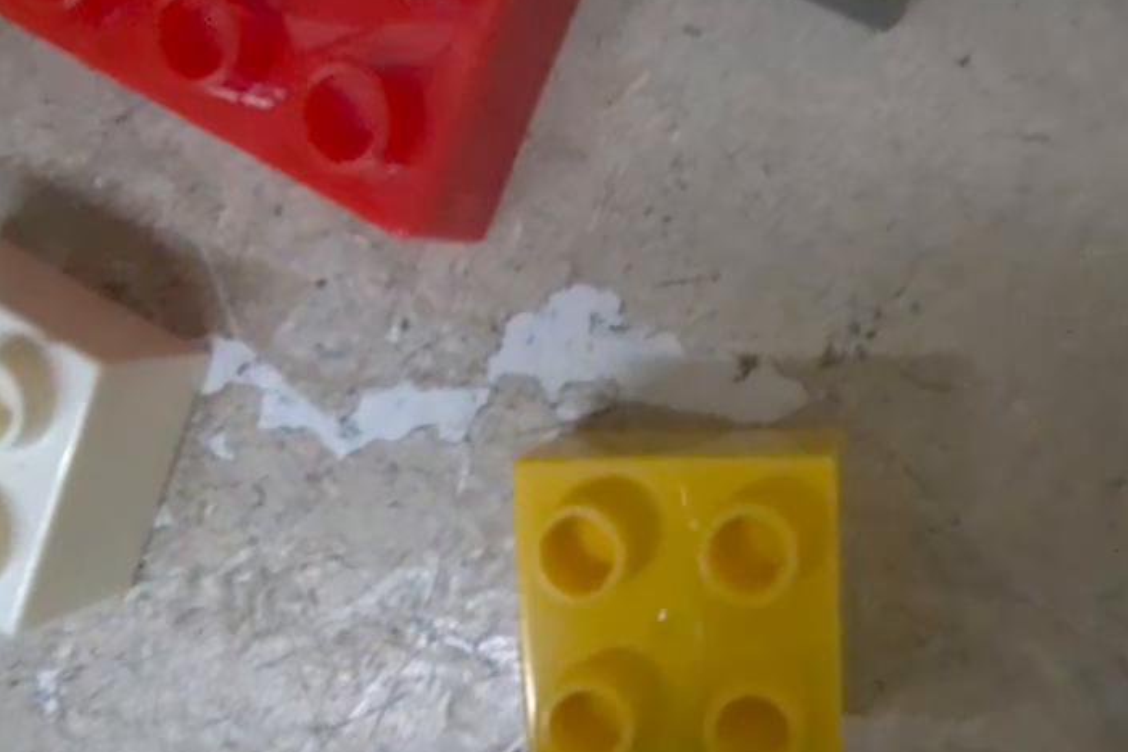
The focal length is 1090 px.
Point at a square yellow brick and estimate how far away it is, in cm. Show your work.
Position in the image: (687, 537)
Edges: (524, 620), (839, 615)
Apparent size = sqrt((839 - 524)^2 + (620 - 615)^2) = 315 px
Actual size ≈ 3.1 cm
Distance from the camera = focal length * actual size / apparent size = 1090 * 3.1 / 315 = 10.7 cm
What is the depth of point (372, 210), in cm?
10.5
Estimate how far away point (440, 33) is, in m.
0.102
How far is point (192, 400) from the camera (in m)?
0.131
